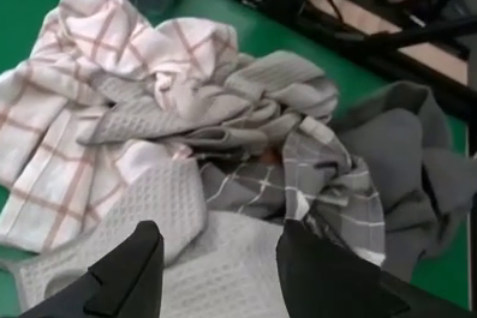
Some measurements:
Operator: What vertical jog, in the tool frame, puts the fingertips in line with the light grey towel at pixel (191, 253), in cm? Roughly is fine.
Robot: down 10cm
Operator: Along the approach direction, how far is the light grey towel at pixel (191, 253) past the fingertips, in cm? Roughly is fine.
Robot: 16cm
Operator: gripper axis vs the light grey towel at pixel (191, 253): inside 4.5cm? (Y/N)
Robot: N
